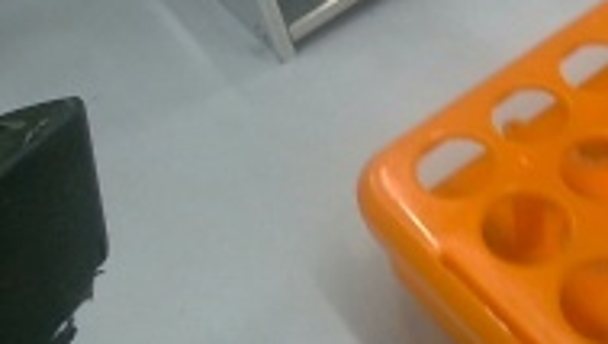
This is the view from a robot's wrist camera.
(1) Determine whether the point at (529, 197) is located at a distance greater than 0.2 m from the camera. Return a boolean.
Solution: False
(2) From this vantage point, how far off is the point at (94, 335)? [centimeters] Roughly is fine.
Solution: 21 cm.
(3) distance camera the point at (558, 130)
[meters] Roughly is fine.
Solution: 0.15 m.
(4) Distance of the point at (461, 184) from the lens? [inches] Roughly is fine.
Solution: 6 in.
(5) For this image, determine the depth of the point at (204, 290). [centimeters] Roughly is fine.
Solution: 21 cm.
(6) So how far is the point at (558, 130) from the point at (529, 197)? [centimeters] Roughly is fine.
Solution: 2 cm.
